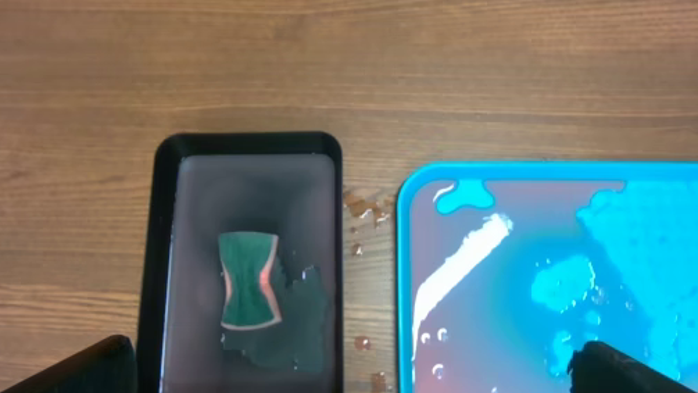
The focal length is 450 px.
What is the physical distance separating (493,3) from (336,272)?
0.367 metres

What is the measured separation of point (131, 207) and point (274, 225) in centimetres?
15.4

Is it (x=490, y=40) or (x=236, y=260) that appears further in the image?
(x=490, y=40)

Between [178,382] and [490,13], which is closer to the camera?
[178,382]

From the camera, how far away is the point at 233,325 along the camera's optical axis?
43.3 centimetres

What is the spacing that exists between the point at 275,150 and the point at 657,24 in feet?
1.543

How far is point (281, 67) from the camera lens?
518mm

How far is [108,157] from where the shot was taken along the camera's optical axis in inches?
19.43

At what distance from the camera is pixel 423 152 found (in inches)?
19.20

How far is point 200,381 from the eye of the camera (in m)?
0.431

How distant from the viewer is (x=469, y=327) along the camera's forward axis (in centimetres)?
43.8

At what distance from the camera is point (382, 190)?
1.567 feet

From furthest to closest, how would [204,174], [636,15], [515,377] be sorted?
[636,15]
[204,174]
[515,377]

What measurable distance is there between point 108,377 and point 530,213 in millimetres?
447

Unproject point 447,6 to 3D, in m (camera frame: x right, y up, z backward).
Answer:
(0.117, 0.226, -0.535)

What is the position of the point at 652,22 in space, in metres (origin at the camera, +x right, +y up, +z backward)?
(0.359, 0.205, -0.524)

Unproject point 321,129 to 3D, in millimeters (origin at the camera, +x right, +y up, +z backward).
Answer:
(-30, 73, -497)

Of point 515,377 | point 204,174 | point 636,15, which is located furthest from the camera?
point 636,15

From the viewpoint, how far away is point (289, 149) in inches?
18.96

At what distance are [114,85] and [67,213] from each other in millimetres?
152

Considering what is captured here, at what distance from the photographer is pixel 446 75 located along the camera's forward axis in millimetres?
511

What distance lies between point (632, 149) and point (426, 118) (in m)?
0.226

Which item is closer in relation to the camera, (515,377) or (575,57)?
(515,377)
